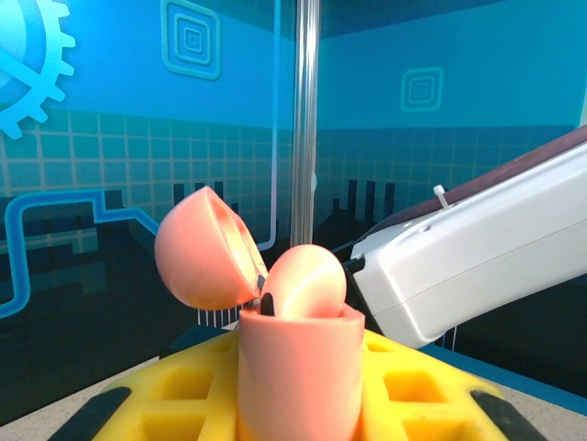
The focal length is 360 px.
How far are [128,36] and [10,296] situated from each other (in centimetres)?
39.0

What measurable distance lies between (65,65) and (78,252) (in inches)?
9.88

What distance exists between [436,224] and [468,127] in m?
0.515

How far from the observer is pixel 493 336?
61.9 centimetres

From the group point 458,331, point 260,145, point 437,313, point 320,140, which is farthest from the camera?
point 320,140

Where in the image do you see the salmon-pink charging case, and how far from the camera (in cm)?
[297, 368], 5.2 cm

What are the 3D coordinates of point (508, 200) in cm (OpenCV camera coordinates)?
(9.9, -0.9, 16.4)

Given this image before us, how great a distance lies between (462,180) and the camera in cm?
62.3

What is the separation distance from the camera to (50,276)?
47.9 cm

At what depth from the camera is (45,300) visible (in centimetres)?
47.8

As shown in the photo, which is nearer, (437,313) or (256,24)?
(437,313)

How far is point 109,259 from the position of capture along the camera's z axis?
0.538 meters

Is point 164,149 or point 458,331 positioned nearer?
point 164,149

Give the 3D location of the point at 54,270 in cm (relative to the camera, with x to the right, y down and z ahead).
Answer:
(-32.6, 6.9, 48.3)

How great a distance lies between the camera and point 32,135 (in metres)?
0.445

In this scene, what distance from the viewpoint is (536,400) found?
1.716 ft

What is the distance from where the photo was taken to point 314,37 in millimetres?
764

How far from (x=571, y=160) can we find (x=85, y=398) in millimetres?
615
